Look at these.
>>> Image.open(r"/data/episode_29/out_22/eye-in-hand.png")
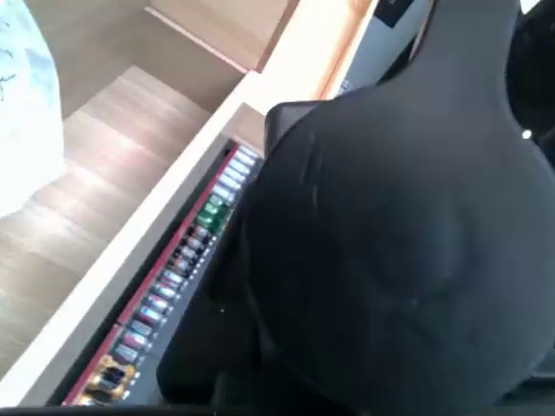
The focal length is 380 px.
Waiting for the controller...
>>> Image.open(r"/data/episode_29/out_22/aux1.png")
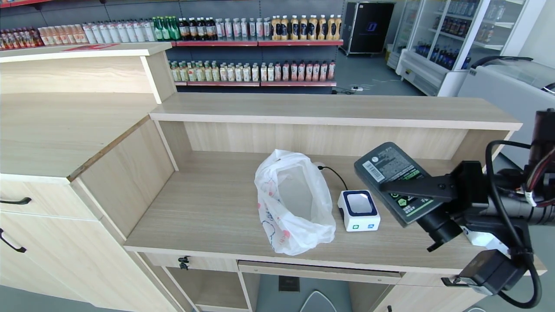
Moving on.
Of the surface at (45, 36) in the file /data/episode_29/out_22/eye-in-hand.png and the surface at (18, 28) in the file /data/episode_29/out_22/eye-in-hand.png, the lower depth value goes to the surface at (18, 28) in the file /data/episode_29/out_22/eye-in-hand.png.
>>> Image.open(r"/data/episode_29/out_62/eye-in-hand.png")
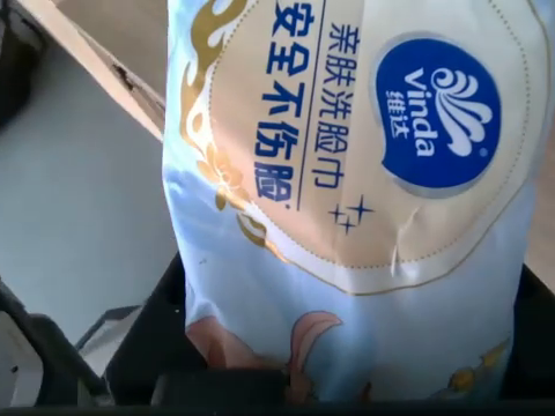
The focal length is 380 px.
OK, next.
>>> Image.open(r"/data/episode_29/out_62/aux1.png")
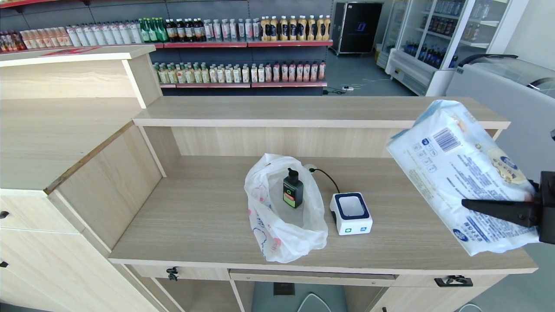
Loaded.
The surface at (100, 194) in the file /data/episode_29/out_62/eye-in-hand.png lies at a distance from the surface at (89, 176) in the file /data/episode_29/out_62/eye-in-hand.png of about 0.09 meters.
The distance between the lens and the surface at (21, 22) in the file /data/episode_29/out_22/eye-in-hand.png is 0.39 meters.
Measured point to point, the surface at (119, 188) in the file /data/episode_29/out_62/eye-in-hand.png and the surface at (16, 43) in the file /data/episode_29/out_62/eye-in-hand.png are 0.78 meters apart.
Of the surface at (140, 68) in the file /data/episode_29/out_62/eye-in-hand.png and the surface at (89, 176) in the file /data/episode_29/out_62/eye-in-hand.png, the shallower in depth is the surface at (140, 68) in the file /data/episode_29/out_62/eye-in-hand.png.
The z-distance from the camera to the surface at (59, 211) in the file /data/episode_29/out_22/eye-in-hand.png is 0.56 meters.
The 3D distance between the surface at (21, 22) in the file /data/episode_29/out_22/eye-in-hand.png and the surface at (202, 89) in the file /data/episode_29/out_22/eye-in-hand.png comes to 0.46 meters.
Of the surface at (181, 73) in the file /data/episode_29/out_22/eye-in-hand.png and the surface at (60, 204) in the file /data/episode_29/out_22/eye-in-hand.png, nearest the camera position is the surface at (60, 204) in the file /data/episode_29/out_22/eye-in-hand.png.
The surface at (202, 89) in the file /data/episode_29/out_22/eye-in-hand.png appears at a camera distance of 0.83 meters.
